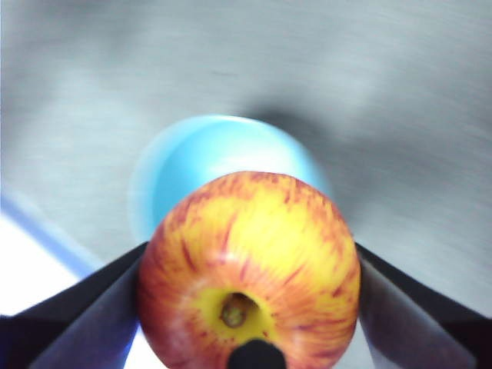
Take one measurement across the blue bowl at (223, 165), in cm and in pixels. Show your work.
Physical span ≈ 15.0 cm
Opposite edges: (129, 189), (300, 145)
Span in pixels = √((300 − 129)² + (189 − 145)²) = 177 px
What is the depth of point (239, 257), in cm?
8.9
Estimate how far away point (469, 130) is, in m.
0.23
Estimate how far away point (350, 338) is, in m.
0.10
